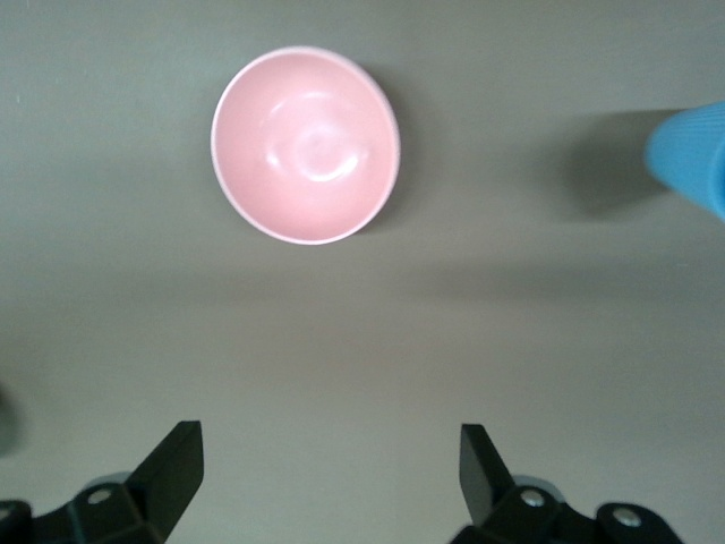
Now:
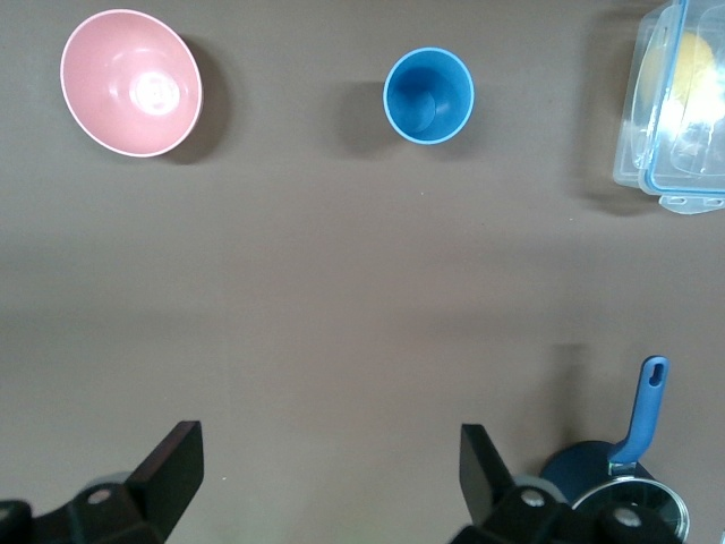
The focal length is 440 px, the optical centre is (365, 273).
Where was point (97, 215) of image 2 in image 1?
[248, 296]
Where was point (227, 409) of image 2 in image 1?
[394, 503]
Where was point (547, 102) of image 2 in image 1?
out of view
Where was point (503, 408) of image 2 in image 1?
out of view
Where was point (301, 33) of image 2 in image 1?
[527, 47]
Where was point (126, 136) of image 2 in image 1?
[289, 211]
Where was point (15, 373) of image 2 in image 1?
hidden
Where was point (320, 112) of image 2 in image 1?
[543, 159]
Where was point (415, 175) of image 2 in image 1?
[674, 238]
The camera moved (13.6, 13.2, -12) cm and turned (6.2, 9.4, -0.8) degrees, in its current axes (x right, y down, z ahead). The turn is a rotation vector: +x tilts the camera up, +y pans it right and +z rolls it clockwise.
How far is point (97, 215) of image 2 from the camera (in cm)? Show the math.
In image 1: (248, 296)
Lens distortion: small
With the camera's turn undone = (248, 296) rotated by (-6.2, -9.4, 0.8) degrees = (164, 345)
Shift in y = 345 − 215 = 130 px
Pixels from centre = 345 − 273 = 72 px
Depth = (focal length × move down − pixels from centre × move ahead) / shift = (440 × 13.2 − 72 × (-12)) / 130 = (5808 − (-864)) / 130 = 6672 / 130 = 51.3 cm
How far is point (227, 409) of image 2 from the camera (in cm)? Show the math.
In image 1: (394, 503)
Lens distortion: small
With the camera's turn undone = (394, 503) rotated by (-6.2, -9.4, 0.8) degrees = (317, 568)
Shift in y = 568 − 409 = 159 px
Pixels from centre = 568 − 273 = 295 px
Depth = (focal length × move down − pixels from centre × move ahead) / shift = (440 × 13.2 − 295 × (-12)) / 159 = (5808 − (-3540)) / 159 = 9348 / 159 = 58.8 cm
